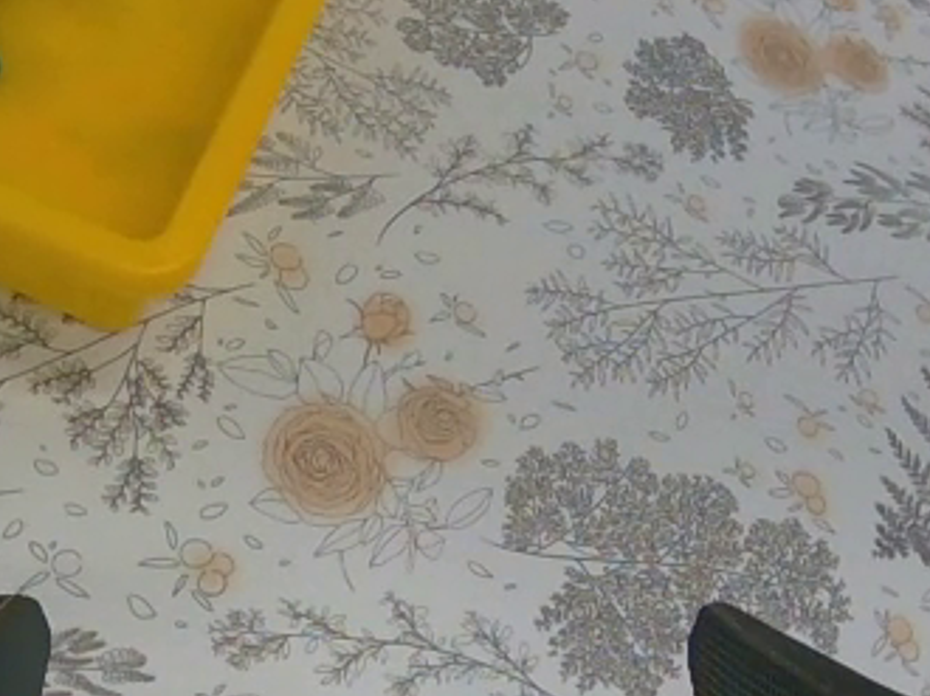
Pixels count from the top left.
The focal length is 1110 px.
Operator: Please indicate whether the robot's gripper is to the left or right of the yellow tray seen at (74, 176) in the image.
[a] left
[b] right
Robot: [b]
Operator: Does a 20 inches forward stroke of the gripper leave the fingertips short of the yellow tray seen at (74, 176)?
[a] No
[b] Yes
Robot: [a]
